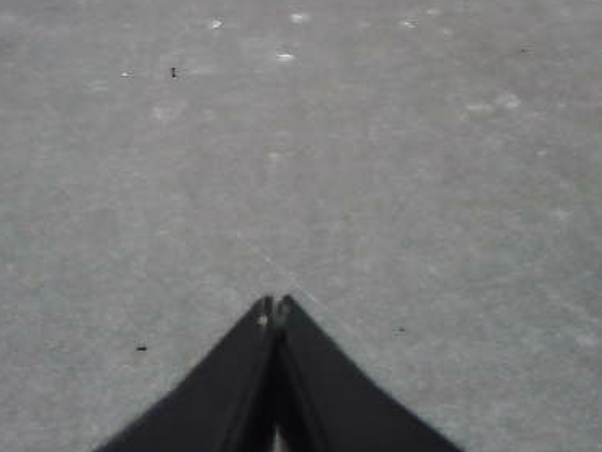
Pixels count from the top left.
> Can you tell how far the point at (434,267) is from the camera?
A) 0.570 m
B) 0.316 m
B
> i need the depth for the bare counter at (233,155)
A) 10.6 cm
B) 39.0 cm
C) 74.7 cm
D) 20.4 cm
B
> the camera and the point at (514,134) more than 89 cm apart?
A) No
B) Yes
A
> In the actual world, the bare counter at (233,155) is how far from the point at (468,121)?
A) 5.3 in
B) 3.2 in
A
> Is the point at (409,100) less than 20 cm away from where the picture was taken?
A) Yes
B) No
B
